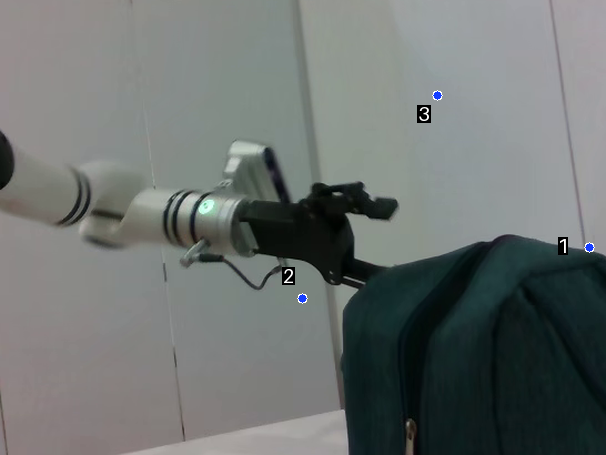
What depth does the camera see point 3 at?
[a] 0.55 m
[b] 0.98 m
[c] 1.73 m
b
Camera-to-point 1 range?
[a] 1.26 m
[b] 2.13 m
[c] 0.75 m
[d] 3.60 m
c
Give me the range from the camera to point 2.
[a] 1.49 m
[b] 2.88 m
a
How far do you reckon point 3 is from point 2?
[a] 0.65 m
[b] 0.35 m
a
